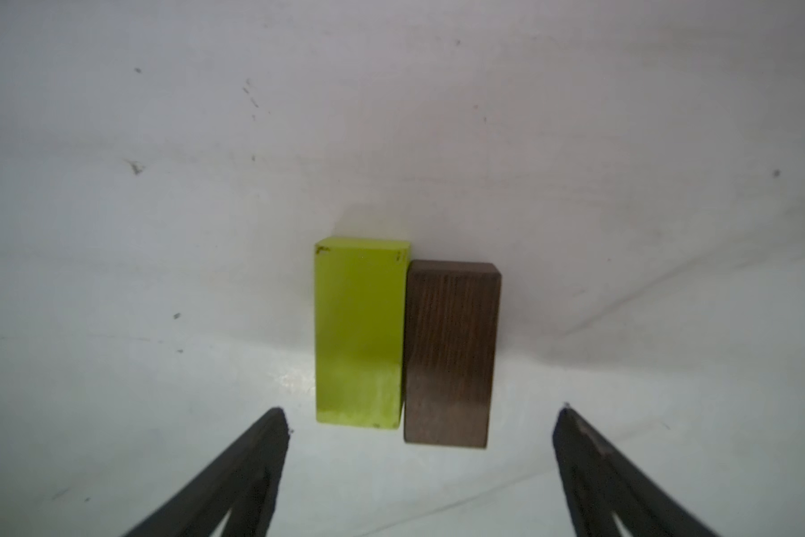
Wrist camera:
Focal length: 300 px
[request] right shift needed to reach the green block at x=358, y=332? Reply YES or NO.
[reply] NO.
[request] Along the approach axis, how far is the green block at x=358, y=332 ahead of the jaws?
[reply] Approx. 17 mm.
